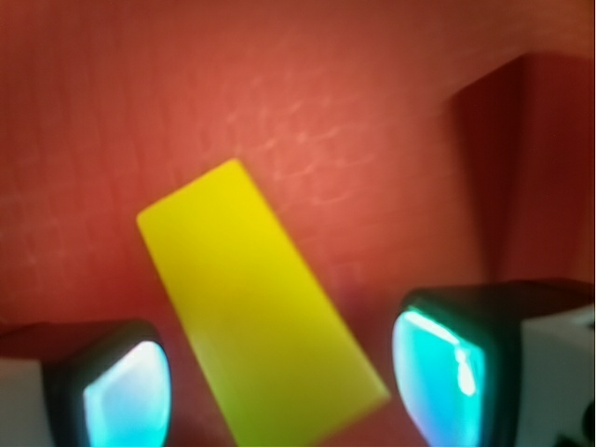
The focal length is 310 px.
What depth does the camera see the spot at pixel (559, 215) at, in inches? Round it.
3 inches
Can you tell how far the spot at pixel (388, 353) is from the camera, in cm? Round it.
8 centimeters
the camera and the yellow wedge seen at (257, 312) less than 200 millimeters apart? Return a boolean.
True
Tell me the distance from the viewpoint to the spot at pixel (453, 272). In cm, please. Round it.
9 centimeters
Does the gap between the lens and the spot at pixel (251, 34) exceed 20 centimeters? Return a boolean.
False
